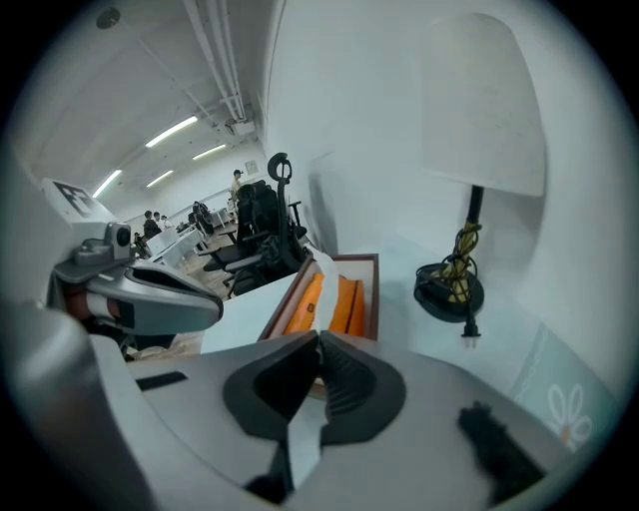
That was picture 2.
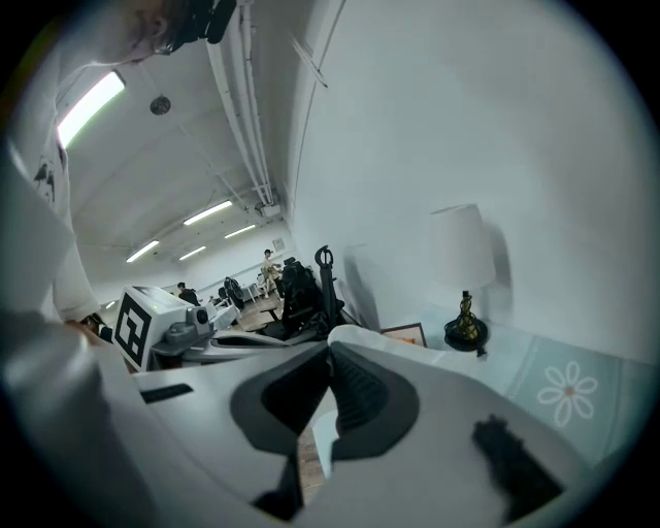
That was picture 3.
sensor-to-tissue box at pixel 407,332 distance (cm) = 40.9
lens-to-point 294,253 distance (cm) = 478.4
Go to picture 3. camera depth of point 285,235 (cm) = 480.4
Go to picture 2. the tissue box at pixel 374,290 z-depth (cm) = 17.8
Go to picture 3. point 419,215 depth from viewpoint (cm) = 52.5
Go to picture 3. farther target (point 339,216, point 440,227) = point 339,216
